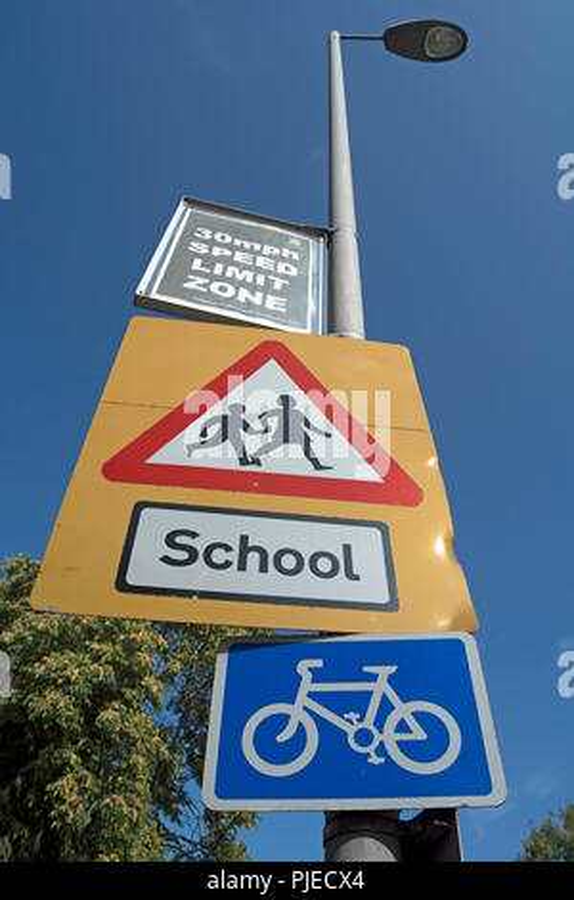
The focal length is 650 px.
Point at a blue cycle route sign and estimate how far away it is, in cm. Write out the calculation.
Pixel: (353, 724)
Endpoints: (211, 728), (490, 724)
Span in pixels = sqrt((490 - 211)^2 + (728 - 724)^2) = 279 px
Actual span ≈ 43.6 cm
Distance = focal length * actual span / span in pixels = 650 * 43.6 / 279 = 101.6 cm
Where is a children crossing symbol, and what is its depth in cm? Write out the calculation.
Pixel: (264, 441)
Endpoints: (123, 449), (421, 491)
Span in pixels = sqrt((421 - 123)^2 + (491 - 449)^2) = 301 px
Actual span ≈ 65.8 cm
Distance = focal length * actual span / span in pixels = 650 * 65.8 / 301 = 142.1 cm
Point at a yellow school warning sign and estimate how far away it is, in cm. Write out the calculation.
Pixel: (259, 487)
Endpoints: (75, 472), (446, 506)
Span in pixels = sqrt((446 - 75)^2 + (506 - 472)^2) = 373 px
Actual span ≈ 75.3 cm
Distance = focal length * actual span / span in pixels = 650 * 75.3 / 373 = 131.2 cm
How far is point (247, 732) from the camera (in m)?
1.007
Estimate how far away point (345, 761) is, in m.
0.979
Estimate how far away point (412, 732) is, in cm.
99.9
